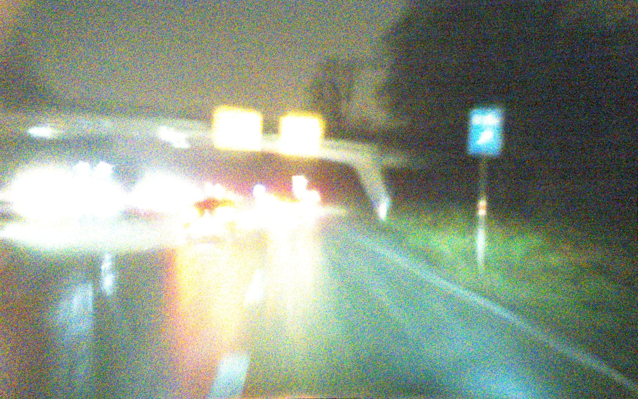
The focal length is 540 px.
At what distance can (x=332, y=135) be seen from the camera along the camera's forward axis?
4657cm

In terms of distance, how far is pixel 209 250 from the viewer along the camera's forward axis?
1733cm

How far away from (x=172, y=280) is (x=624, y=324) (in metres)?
7.16

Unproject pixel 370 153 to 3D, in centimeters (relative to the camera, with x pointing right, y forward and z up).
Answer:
(447, 5170, 391)

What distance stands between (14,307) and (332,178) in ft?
130

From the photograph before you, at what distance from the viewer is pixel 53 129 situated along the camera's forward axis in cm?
4070

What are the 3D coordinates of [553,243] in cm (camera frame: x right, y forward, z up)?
(589, 1378, -116)

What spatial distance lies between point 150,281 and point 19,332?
140 inches

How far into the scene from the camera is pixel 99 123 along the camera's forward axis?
40.0 meters

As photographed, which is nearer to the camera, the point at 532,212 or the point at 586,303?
the point at 586,303

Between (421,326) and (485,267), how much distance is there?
533cm

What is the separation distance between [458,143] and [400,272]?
2.87 m

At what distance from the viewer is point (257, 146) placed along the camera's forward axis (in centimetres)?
4478

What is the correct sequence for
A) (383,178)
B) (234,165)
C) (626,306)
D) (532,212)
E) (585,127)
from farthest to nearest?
1. (383,178)
2. (234,165)
3. (532,212)
4. (585,127)
5. (626,306)

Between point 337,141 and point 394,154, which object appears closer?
point 337,141

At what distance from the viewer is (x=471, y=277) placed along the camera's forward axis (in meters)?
10.2

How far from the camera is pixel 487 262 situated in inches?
493

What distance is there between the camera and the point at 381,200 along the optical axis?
53.0 meters

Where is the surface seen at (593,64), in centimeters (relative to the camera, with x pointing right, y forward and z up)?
(610, 1213, 283)

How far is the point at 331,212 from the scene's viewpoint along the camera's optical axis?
154ft

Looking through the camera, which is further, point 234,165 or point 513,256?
point 234,165

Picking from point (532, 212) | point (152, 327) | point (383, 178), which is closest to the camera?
point (152, 327)

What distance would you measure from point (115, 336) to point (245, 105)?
39460 mm
